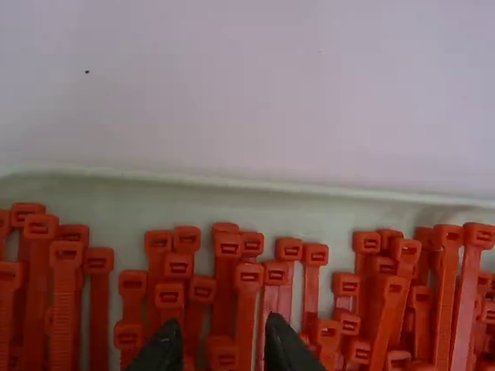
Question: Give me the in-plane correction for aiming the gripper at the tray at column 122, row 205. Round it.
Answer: Left: 4 centimetres, then up: 2 centimetres.

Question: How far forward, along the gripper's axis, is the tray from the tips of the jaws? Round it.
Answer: 4 centimetres.

